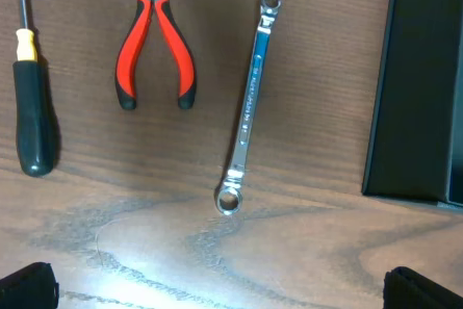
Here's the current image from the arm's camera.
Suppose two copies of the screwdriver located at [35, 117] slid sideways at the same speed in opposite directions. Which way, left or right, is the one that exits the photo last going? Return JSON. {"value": "right"}
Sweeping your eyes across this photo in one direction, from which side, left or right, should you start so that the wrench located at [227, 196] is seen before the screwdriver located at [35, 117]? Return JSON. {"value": "right"}
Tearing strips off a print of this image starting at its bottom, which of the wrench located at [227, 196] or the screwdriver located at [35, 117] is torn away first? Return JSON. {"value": "the wrench"}
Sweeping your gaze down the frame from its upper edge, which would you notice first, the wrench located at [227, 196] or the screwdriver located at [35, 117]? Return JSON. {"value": "the screwdriver"}
